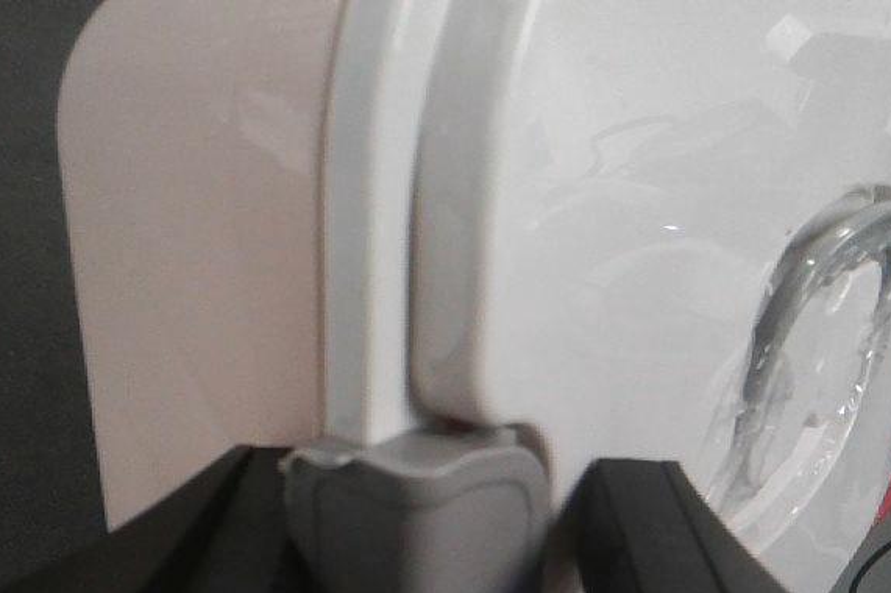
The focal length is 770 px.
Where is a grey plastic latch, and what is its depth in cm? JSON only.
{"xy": [417, 529], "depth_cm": 8.5}
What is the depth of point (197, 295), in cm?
10.5
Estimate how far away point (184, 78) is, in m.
0.095
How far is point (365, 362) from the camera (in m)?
0.089
